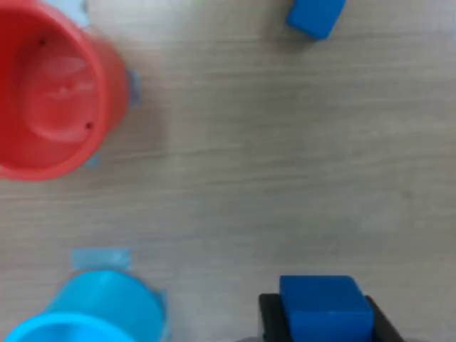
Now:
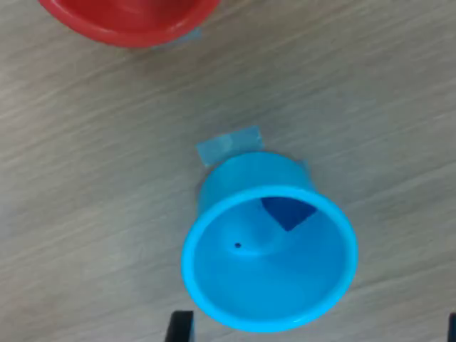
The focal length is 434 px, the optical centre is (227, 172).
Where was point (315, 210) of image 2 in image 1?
out of view
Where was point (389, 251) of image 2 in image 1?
out of view
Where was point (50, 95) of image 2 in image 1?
out of view
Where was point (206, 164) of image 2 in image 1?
[74, 270]
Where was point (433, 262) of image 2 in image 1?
out of view
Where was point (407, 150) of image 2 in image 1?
[251, 313]
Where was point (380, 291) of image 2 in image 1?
out of view
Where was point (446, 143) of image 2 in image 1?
hidden
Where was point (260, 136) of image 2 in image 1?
[127, 261]
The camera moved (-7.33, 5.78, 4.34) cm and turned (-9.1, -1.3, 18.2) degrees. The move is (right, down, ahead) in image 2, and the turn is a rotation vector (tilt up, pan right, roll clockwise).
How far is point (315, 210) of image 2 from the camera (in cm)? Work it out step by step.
In image 1: out of view, so can't triangulate
Depth ~ 28.1 cm
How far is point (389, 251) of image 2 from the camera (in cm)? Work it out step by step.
In image 1: out of view, so can't triangulate
Depth ~ 33.8 cm
